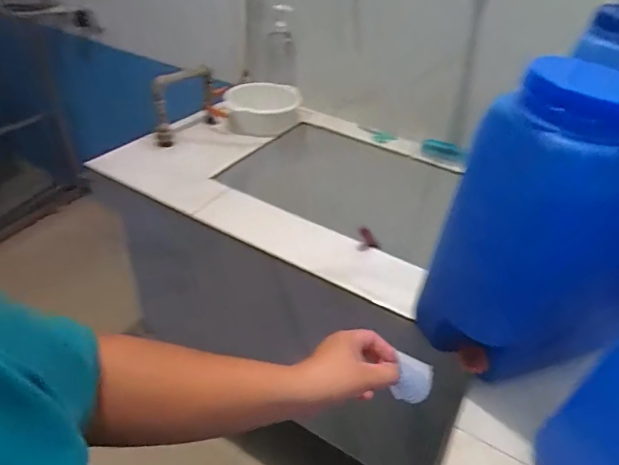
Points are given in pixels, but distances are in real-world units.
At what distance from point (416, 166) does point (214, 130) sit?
58.1 cm

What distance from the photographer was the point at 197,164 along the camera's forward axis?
1.071 metres

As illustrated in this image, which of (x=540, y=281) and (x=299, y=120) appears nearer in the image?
(x=540, y=281)

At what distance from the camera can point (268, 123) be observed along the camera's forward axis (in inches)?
48.01

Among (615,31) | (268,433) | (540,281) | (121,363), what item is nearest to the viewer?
(121,363)

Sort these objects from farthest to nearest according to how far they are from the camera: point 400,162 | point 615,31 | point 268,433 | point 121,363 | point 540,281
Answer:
1. point 268,433
2. point 400,162
3. point 615,31
4. point 540,281
5. point 121,363

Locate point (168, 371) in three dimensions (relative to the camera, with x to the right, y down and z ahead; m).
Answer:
(-0.139, 0.136, 0.426)

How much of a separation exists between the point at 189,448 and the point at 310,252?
2.822 ft

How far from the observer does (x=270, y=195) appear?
122.8cm

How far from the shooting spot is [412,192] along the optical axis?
4.138 feet

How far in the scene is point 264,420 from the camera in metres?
0.459

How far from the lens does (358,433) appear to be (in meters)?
1.049

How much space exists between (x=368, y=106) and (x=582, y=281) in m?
1.045

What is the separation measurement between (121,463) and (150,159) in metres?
0.901

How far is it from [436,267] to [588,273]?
0.621 ft

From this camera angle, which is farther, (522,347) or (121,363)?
(522,347)

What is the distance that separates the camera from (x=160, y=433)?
423mm

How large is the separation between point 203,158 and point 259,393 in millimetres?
769

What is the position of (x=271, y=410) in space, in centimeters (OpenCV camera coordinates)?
(-3.9, 18.5, 45.3)

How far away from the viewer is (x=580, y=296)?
1.696 ft

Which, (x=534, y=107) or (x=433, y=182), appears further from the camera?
(x=433, y=182)

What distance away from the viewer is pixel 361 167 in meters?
1.215

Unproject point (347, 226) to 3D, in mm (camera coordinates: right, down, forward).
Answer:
(116, -19, 1314)
